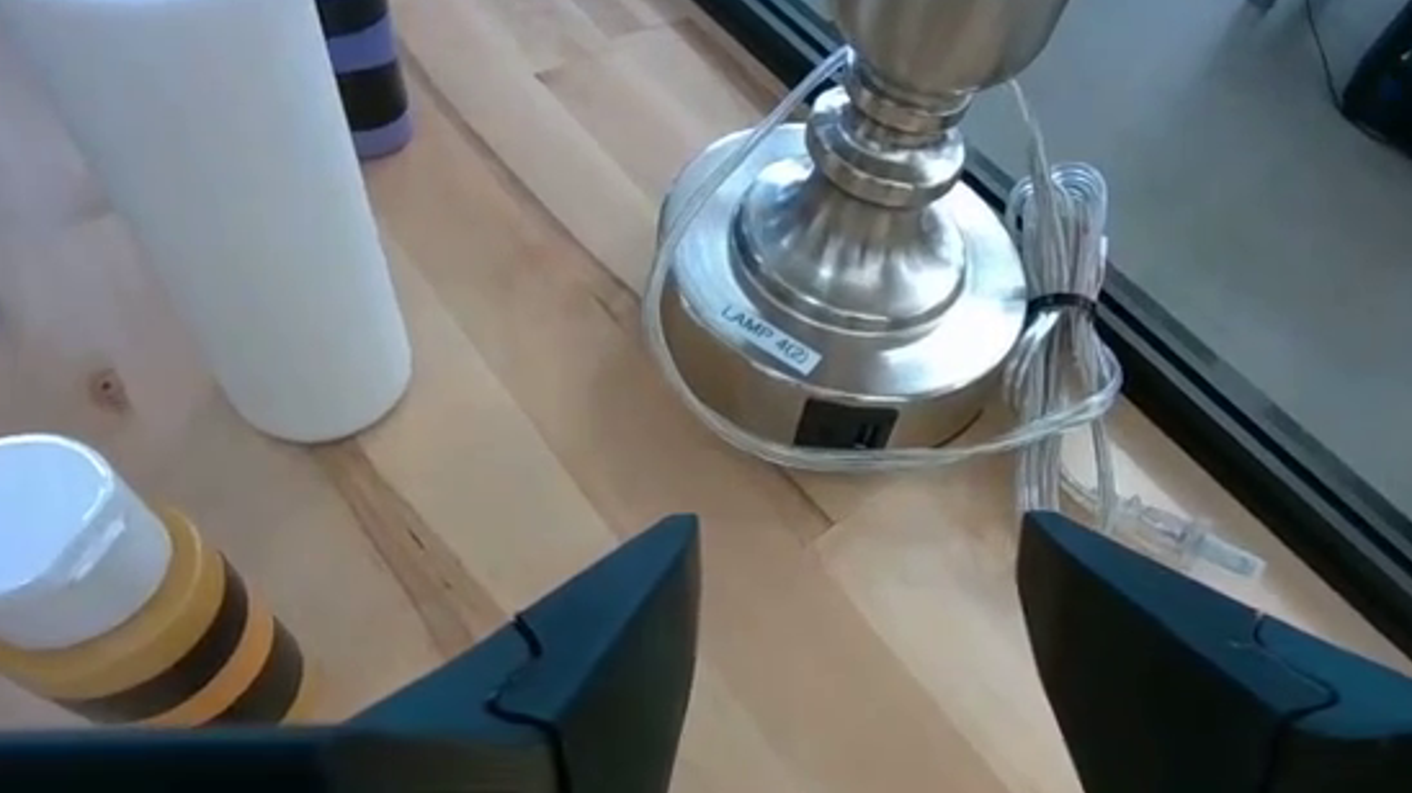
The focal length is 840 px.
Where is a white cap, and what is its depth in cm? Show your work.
Location: (73, 536)
Edge pixels: (76, 444), (76, 642)
Span in pixels = 642 - 444 = 198 px
Actual span ≈ 3.0 cm
Distance from the camera = focal length × actual span / span in pixels = 840 × 3.0 / 198 = 12.7 cm
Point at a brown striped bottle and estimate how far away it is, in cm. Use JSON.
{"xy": [130, 629], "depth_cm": 13.3}
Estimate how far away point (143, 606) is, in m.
0.13
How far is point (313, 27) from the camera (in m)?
0.16
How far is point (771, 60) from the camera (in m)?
0.38
